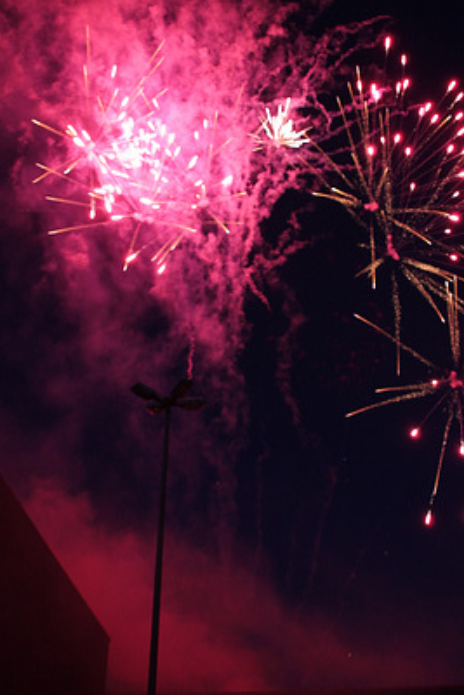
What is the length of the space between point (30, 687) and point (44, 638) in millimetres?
1561

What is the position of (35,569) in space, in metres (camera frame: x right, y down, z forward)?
(-6.58, 7.38, 25.05)

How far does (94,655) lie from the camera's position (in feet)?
97.9

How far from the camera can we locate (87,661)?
29111 millimetres

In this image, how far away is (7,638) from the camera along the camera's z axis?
22.9 meters

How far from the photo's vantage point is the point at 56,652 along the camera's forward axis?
2631 centimetres

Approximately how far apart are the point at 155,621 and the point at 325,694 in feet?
67.6

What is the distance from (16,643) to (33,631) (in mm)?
1191

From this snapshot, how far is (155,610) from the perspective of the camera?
14950mm

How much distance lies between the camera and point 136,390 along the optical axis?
1577 centimetres

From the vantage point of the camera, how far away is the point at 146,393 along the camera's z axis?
1600cm

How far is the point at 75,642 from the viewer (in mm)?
28018

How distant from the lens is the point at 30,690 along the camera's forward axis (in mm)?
24193

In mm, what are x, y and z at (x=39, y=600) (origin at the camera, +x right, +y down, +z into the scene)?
(-6445, 8398, 25085)

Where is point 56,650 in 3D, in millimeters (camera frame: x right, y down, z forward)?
(-6103, 10493, 26300)
